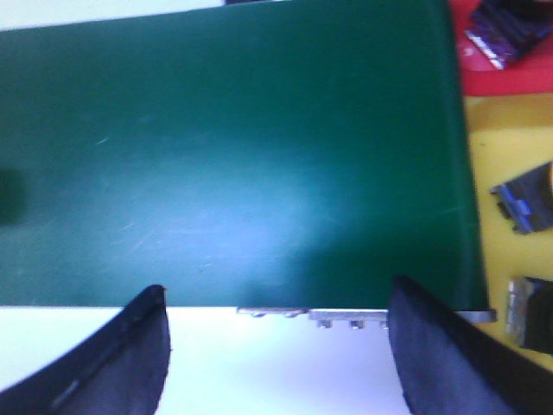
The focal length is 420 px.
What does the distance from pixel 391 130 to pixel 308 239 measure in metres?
0.06

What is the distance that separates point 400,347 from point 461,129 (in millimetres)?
122

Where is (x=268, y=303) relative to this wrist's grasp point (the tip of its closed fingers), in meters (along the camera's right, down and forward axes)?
(-0.006, 0.016, 0.076)

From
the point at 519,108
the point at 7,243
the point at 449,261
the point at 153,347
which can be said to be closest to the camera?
the point at 153,347

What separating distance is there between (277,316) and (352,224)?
8.2 centimetres

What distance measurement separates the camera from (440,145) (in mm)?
193

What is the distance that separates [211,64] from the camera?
0.699 feet

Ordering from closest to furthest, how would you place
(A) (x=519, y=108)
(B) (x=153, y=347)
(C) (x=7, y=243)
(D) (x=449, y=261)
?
(B) (x=153, y=347) → (D) (x=449, y=261) → (C) (x=7, y=243) → (A) (x=519, y=108)

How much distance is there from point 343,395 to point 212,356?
0.249ft

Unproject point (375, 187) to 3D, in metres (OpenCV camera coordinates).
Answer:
(0.044, -0.005, 0.195)

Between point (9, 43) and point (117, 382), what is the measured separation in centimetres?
21.7

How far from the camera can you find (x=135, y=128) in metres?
0.21

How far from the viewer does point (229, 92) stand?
21.0 centimetres

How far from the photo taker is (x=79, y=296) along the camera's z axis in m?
0.21

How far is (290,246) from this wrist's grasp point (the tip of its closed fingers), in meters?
0.08

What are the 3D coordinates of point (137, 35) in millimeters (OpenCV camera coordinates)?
(-73, -84, 220)

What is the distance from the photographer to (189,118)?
211 millimetres

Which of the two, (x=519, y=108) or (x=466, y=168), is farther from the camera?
(x=519, y=108)

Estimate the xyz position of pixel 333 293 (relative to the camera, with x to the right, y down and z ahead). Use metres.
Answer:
(0.024, 0.043, 0.190)

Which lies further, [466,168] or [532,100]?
[532,100]

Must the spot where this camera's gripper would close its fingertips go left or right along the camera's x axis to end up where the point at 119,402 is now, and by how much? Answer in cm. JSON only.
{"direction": "left", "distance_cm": 3.2}

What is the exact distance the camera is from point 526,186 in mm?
213

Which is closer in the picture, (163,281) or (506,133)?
(163,281)

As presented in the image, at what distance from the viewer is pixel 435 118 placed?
19.5 cm

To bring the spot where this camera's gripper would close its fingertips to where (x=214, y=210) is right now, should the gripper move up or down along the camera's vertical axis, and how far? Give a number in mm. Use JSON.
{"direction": "up", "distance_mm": 26}

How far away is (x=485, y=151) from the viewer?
0.784 feet

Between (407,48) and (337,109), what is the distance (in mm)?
43
